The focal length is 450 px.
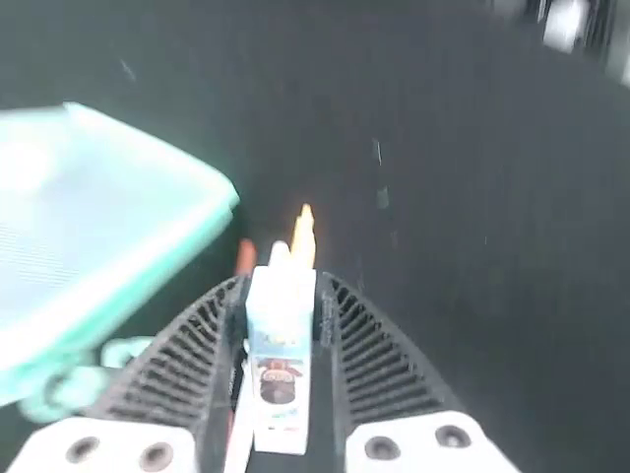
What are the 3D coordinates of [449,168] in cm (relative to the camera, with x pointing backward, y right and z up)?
(-32.7, 10.3, 4.5)

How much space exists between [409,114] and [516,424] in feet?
0.73

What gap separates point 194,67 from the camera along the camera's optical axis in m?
0.32

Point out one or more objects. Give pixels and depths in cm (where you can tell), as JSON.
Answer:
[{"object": "pouch", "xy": [89, 255]}, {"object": "white labelled stick", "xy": [280, 365], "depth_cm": 12.9}]

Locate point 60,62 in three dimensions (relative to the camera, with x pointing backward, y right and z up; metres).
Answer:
(-0.313, -0.173, 0.117)

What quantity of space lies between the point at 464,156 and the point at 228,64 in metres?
0.18

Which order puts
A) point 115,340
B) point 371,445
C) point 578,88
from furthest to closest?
point 578,88 > point 115,340 > point 371,445

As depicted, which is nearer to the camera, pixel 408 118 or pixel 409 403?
pixel 409 403

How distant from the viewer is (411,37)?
0.35 metres

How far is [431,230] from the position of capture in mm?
314

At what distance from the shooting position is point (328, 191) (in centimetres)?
31.2

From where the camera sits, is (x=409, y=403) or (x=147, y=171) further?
(x=147, y=171)

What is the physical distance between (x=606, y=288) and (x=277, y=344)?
0.29 m

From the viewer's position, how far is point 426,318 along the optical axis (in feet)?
0.98

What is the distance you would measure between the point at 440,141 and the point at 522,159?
0.06m

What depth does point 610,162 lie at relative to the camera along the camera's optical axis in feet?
1.13

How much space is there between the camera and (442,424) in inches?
3.06

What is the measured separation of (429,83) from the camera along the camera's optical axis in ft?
1.13
